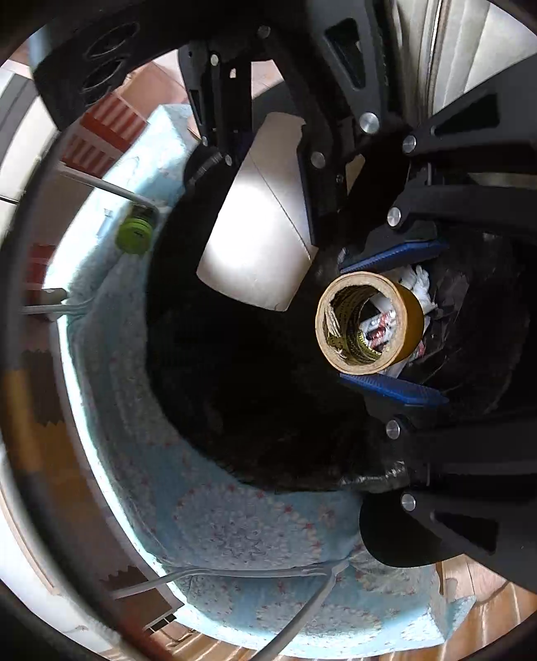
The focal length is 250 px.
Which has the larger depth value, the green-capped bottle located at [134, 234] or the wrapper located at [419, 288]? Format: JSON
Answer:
{"answer": "green-capped bottle"}
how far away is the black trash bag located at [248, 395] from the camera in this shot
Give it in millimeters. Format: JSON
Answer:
{"answer_mm": 157}
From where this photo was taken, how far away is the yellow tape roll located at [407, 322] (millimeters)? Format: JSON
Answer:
{"answer_mm": 94}
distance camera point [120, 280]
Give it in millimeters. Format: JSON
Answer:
{"answer_mm": 418}
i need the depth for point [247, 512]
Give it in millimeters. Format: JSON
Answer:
{"answer_mm": 266}
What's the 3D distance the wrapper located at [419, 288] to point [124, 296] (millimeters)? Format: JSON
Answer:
{"answer_mm": 464}
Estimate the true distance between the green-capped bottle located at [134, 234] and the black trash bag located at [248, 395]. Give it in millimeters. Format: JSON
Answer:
{"answer_mm": 376}
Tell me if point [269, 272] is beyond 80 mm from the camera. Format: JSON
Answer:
{"answer": true}
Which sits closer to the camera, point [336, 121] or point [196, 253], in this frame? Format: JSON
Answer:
{"answer": "point [336, 121]"}
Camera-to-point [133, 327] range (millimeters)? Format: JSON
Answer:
{"answer_mm": 369}
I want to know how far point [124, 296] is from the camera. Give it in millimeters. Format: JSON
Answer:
{"answer_mm": 399}
